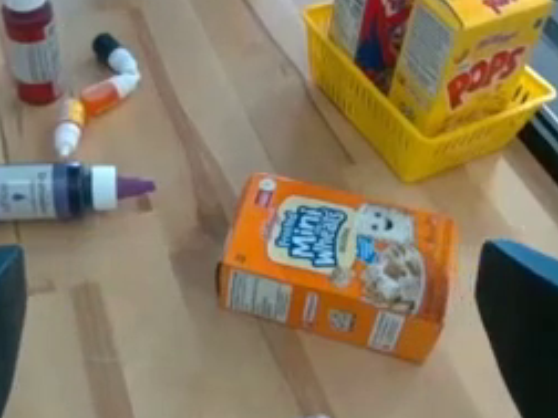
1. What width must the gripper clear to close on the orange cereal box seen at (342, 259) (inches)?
3.2 in
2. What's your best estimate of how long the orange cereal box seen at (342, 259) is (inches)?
4.7 in
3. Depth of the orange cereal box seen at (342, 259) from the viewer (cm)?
39.1 cm
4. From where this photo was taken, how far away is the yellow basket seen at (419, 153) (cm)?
46.0 cm
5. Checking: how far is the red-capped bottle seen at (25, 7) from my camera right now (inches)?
18.6 in
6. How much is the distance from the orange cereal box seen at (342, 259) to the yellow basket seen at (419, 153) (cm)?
11.0 cm
